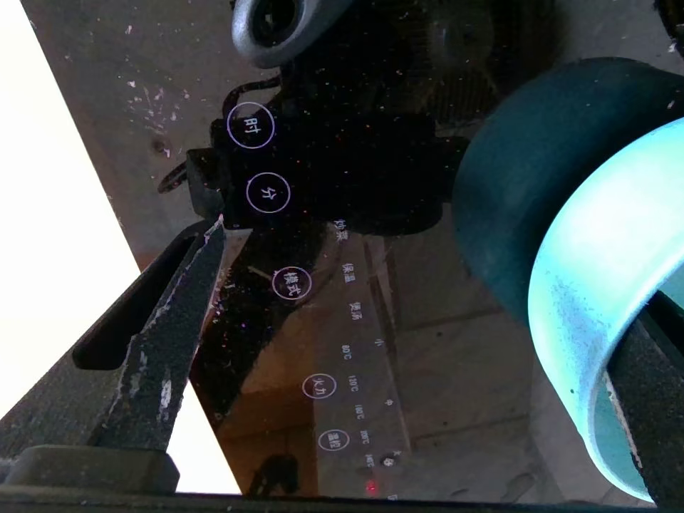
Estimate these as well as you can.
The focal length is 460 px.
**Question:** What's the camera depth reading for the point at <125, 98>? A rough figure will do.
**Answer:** That's 12 centimetres.

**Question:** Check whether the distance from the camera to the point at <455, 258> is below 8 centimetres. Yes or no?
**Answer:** No.

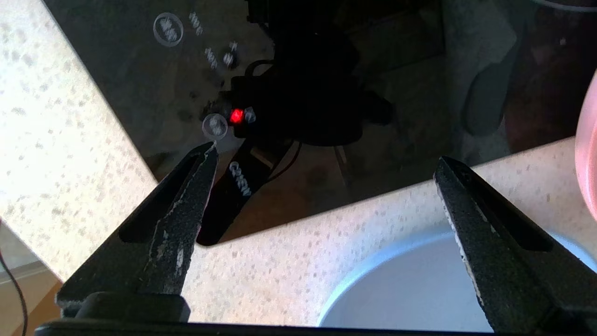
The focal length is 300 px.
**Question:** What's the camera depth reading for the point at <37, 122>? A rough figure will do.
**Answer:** That's 15 centimetres.

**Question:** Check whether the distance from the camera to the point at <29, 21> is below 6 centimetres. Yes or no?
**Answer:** No.

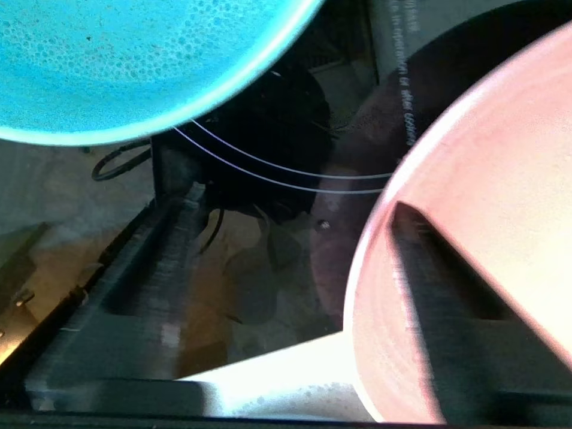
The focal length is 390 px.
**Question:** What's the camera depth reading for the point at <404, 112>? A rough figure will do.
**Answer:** That's 14 centimetres.

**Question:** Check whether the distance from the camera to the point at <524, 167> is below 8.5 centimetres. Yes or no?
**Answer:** No.

